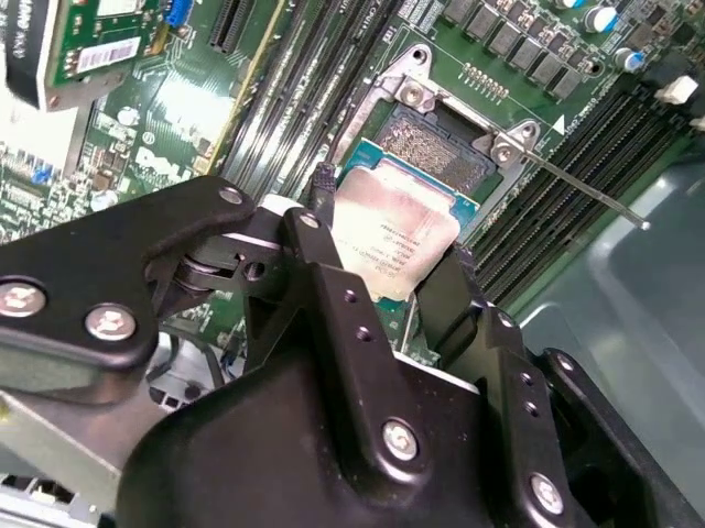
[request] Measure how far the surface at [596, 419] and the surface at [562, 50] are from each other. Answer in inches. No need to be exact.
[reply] 5 inches
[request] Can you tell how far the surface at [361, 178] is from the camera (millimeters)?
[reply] 134 millimeters
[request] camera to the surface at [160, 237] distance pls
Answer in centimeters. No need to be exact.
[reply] 8 centimeters
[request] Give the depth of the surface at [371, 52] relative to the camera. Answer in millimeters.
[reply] 167 millimeters
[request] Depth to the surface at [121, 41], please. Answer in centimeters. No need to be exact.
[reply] 13 centimeters
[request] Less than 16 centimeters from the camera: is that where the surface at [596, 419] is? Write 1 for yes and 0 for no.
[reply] 1
